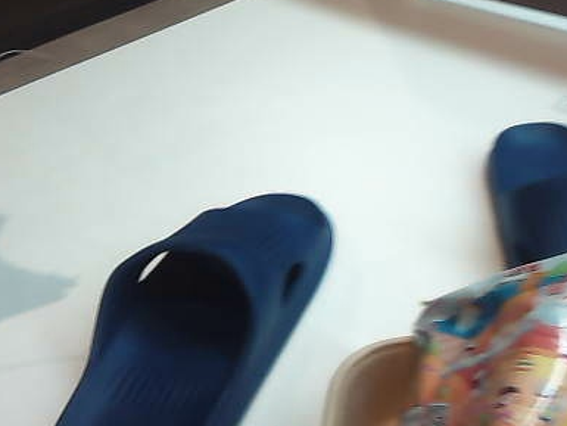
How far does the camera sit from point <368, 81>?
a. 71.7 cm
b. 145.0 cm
a
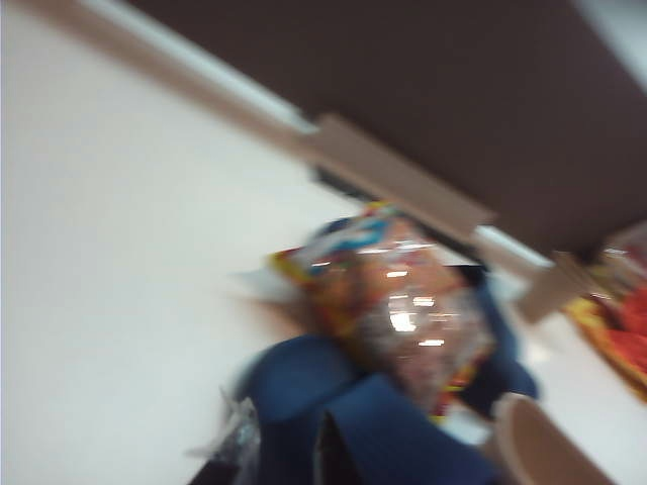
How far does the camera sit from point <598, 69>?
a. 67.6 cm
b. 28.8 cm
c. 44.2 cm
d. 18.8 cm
a
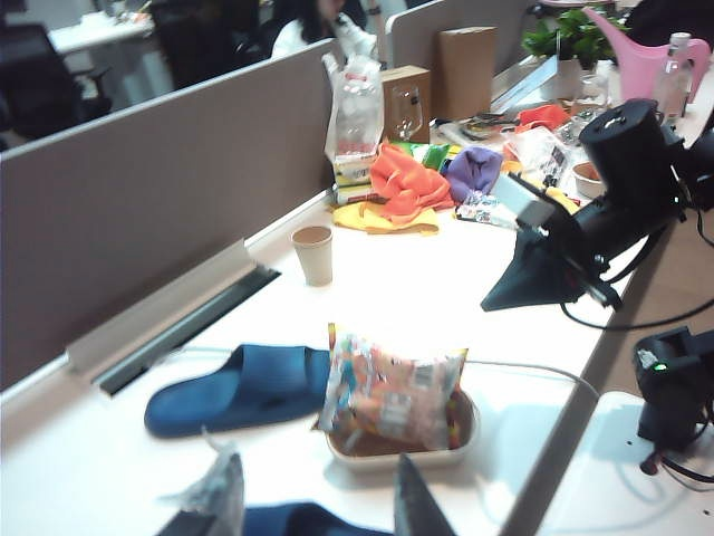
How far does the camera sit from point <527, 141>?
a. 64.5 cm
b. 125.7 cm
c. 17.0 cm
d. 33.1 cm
b
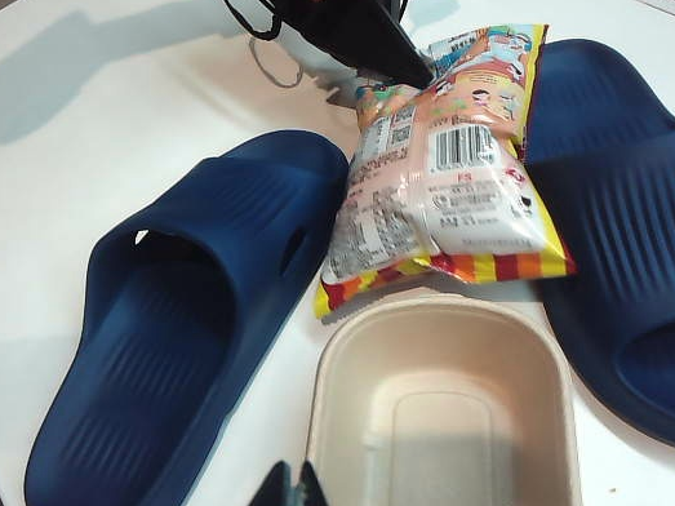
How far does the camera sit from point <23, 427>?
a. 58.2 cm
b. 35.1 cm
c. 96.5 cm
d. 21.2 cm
b
